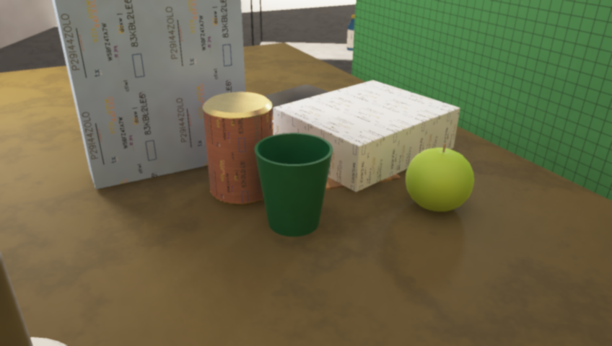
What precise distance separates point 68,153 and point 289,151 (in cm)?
34.0

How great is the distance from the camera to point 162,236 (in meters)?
0.498

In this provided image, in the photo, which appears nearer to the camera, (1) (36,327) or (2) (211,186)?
(1) (36,327)

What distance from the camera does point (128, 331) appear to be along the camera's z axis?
385mm

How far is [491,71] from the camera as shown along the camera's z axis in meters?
0.964

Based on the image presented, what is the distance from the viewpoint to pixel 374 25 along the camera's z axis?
4.162 ft

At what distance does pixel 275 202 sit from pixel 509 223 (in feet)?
0.839

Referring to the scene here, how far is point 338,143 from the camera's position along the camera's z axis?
57.3 cm

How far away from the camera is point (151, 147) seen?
1.920 feet

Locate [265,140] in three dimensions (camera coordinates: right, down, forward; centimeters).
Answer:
(-4.2, -3.4, 50.1)

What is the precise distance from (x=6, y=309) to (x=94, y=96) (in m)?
0.325

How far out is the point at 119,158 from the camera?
0.572 m

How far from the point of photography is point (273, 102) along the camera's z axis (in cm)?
82.3

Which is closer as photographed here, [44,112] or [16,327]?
[16,327]

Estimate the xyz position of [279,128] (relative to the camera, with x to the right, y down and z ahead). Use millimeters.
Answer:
(-35, -60, 657)

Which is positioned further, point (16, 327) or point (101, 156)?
point (101, 156)
